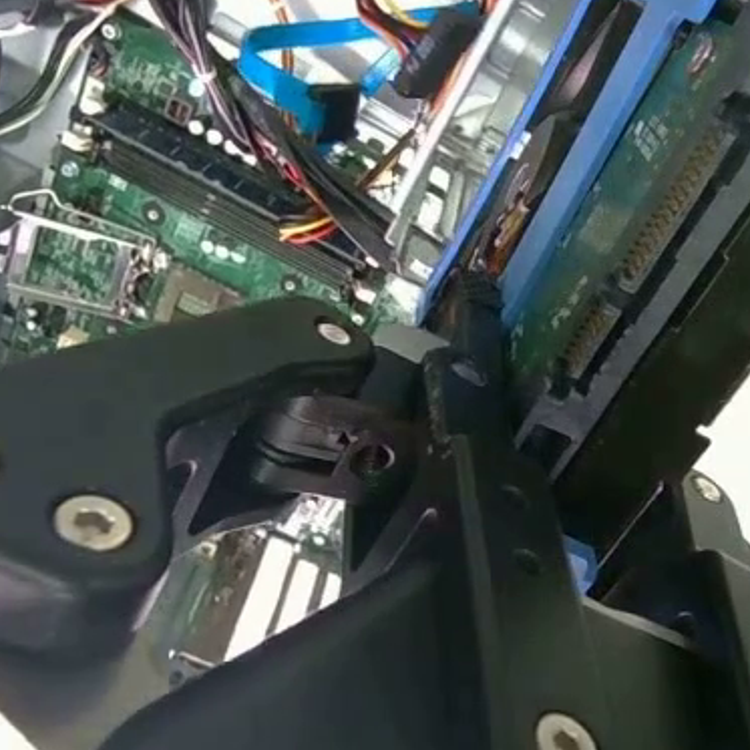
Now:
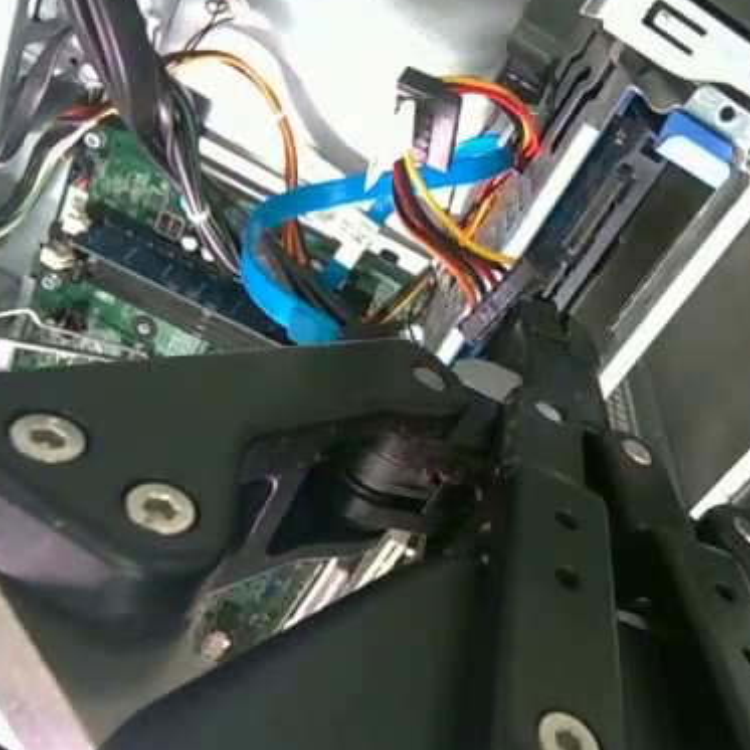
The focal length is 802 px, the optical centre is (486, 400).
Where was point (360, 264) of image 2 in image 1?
[349, 150]
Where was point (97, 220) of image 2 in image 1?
[113, 105]
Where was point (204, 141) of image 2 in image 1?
[209, 32]
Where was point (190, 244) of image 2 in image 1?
[196, 128]
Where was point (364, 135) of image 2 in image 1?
hidden
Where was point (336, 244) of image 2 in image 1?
hidden
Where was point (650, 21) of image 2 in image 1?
out of view
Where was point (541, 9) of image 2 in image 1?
out of view
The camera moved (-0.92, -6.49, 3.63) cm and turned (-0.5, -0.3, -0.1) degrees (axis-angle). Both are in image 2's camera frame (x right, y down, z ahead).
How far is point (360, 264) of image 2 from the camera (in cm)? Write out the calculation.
Match in image 1: (349, 150)
Lens distortion: small
Without the rotation = (349, 150) rotated by (0.5, 0.3, 0.1) degrees = (353, 142)
Parallax in y = 142 - 264 = -122 px
Pixels from centre = 142 - 400 = -258 px
Depth = (focal length * move down - pixels from centre * move ahead) / parallax = (802 * (-6.49) - (-258) * 3.63) / (-122) = (-5204.98 - (-936.54)) / (-122) = -4268.44 / (-122) = 35.0 cm
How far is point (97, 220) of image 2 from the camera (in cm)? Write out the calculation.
Match in image 1: (113, 105)
Lens distortion: small
Without the rotation = (113, 105) rotated by (0.5, 0.3, 0.1) degrees = (117, 97)
Parallax in y = 97 - 220 = -123 px
Pixels from centre = 97 - 400 = -303 px
Depth = (focal length * move down - pixels from centre * move ahead) / parallax = (802 * (-6.49) - (-303) * 3.63) / (-123) = (-5204.98 - (-1099.89)) / (-123) = -4105.09 / (-123) = 33.4 cm
